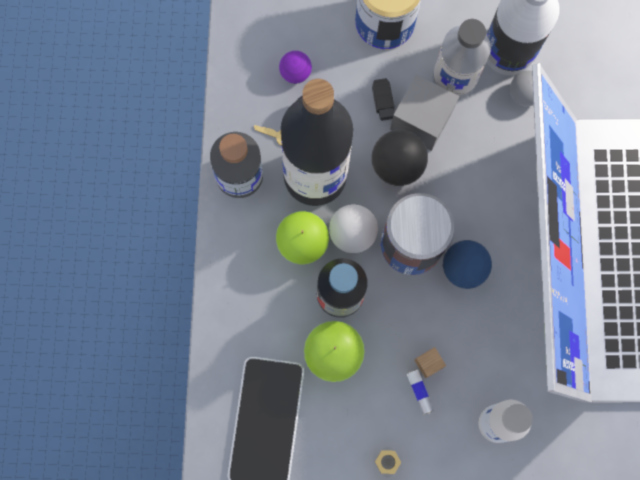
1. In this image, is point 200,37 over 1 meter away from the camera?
Yep.
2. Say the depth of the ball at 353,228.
Approx. 1.30 meters.
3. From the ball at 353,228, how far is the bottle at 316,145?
Approx. 0.17 meters.
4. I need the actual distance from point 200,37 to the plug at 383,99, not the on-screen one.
Approx. 0.82 meters.
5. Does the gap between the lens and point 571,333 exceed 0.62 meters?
Yep.
